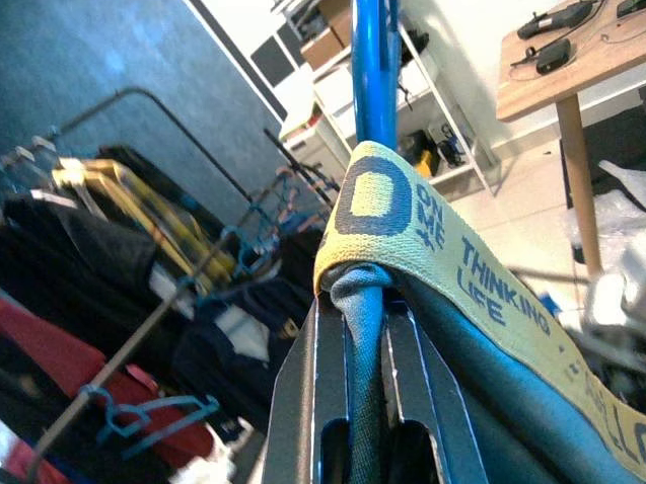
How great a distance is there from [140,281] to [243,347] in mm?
288

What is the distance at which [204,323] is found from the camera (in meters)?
0.967

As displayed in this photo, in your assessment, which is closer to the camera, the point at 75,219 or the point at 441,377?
the point at 441,377

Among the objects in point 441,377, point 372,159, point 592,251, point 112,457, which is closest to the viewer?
point 441,377

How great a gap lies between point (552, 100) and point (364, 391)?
3.436 ft

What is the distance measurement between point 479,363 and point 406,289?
3.0 cm

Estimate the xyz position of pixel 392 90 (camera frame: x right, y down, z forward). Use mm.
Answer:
(20, -43, 115)

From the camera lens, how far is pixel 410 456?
2.52 inches

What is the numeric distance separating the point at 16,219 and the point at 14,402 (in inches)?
15.46

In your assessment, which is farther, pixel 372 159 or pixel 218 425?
pixel 218 425

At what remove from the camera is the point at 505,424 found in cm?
10.0

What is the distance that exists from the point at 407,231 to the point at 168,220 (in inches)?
42.26

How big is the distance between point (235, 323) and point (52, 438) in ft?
1.332

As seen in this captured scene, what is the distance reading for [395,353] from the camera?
0.074 meters

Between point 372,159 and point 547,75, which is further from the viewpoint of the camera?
point 547,75

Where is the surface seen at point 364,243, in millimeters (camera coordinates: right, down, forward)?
(9, 0, 85)

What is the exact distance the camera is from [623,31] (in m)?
0.894

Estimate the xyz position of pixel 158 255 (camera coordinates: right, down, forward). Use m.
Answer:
(-0.406, 0.033, 1.011)

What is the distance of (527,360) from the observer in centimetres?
10.4

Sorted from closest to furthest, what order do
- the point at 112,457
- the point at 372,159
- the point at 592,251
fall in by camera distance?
the point at 372,159, the point at 112,457, the point at 592,251

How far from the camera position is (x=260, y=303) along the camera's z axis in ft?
3.224

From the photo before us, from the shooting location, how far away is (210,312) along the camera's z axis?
0.973 meters

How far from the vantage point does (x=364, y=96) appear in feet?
0.377
